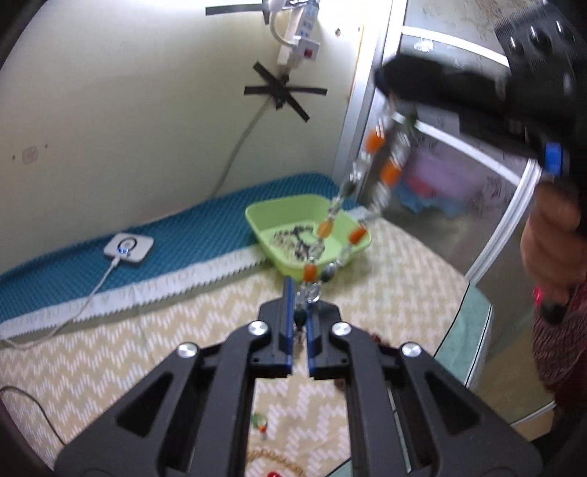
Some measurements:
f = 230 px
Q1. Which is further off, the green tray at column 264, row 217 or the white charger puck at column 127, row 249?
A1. green tray

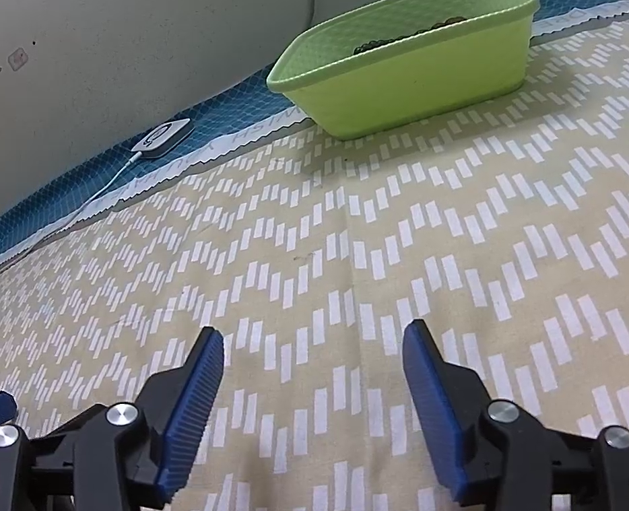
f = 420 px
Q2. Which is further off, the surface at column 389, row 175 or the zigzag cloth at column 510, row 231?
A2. surface at column 389, row 175

